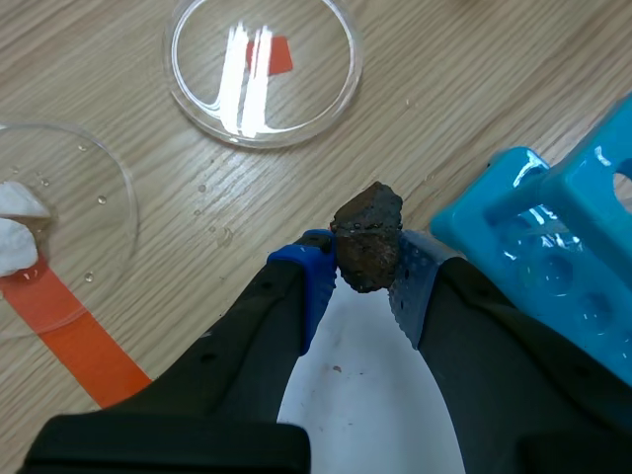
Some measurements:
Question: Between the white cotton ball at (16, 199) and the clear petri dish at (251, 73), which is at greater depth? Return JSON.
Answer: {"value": "clear petri dish"}

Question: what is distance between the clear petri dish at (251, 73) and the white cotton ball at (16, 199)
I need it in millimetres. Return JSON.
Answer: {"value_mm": 111}

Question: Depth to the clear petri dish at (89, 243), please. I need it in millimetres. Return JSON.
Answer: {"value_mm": 161}

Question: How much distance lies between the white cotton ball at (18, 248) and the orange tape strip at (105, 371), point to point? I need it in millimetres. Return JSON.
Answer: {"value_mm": 58}

